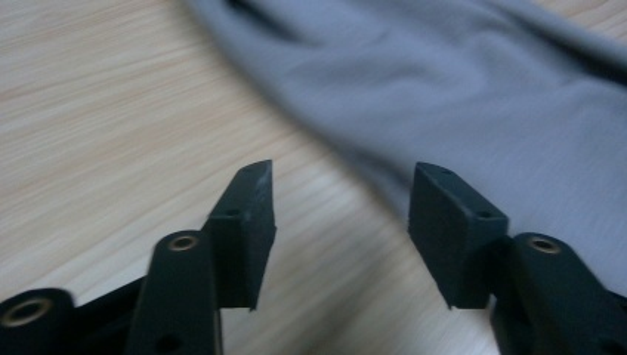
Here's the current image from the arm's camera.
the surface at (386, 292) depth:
4.5 inches
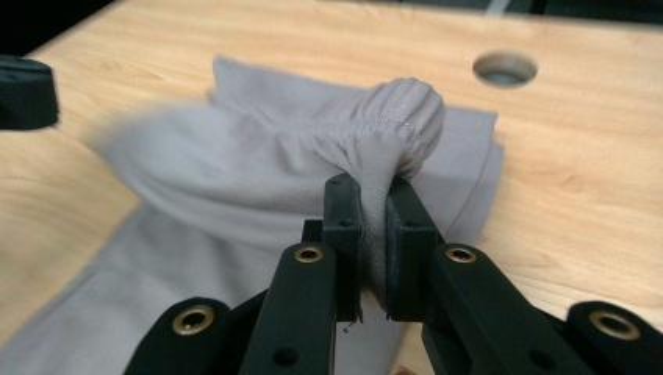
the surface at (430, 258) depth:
2.9 inches
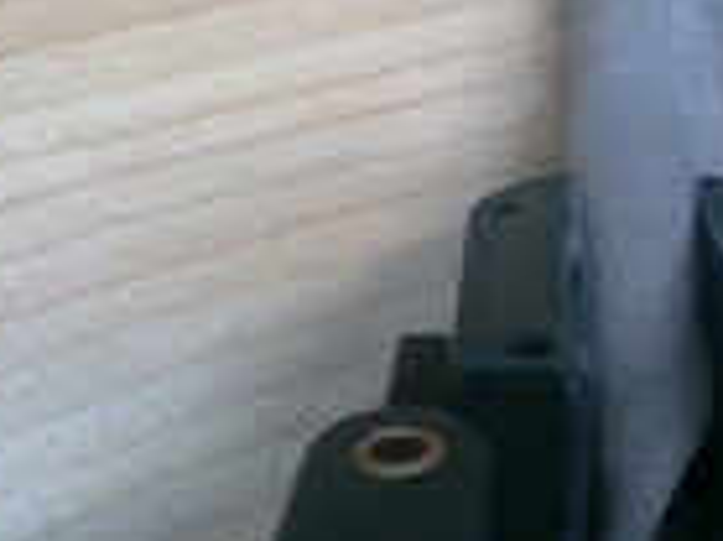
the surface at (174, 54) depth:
5.1 inches
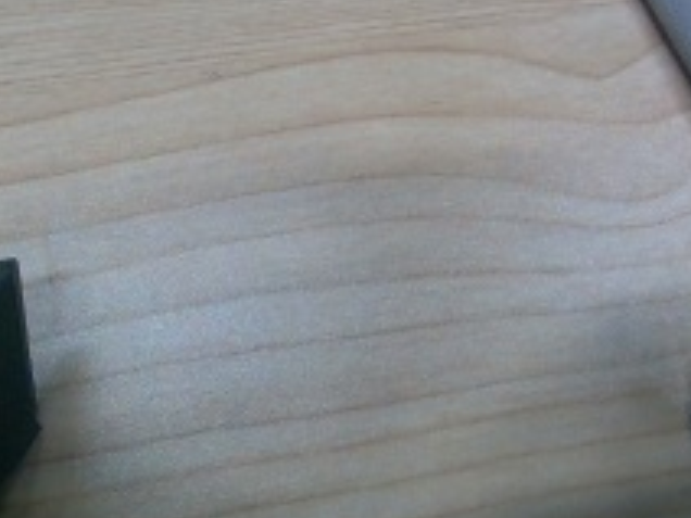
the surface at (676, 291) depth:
4.3 inches
